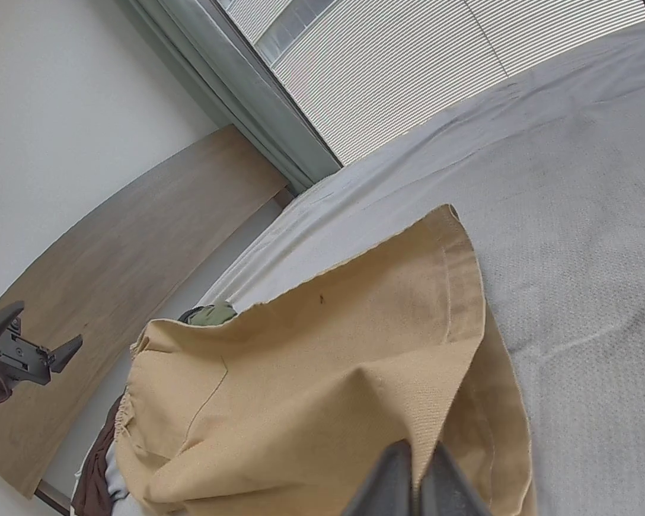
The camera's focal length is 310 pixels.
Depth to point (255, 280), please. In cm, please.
Depth: 65.4 cm.
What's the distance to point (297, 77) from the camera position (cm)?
122.7 cm or so.
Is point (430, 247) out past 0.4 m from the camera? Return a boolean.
false
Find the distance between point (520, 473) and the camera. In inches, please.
Point (520, 473) sits about 2.8 in away.
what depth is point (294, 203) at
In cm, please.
I'd say 130.2 cm.
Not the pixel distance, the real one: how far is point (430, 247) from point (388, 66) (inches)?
Close to 42.8 in.
